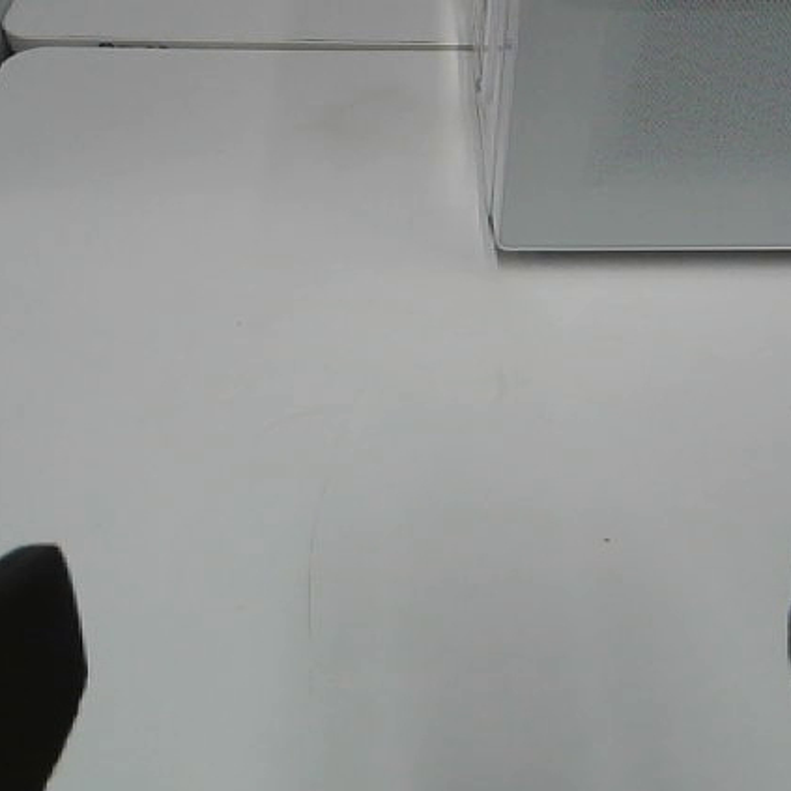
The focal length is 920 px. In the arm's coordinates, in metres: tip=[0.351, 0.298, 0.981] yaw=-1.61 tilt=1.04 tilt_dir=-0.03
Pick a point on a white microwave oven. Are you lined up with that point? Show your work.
White microwave oven: pixel (762, 133)
Spot straight below the gripper: below the image
Gap right in the image ≈ 0.170 m
Gap up in the image ≈ 0.364 m
Image right, in the arm's axes = (cos(yaw), sin(yaw)) = (cos(-1.61), sin(-1.61)) = (-0.039, -0.999)
Image up, in the arm's axes = (-sin(yaw), cos(yaw)) = (0.999, -0.039)
Move = gap right × image right + gap up × image up = 0.170 × (-0.039, -0.999) + 0.364 × (0.999, -0.039) = (0.357, -0.184) m
Target = tip + move = (0.351, 0.298) + (0.357, -0.184) = (0.708, 0.114) m
Length of the move = √(0.357² + (-0.184)²) = 0.402 m
Lined up (within 0.02 m)? 0.402 ≥ 0.02, so no
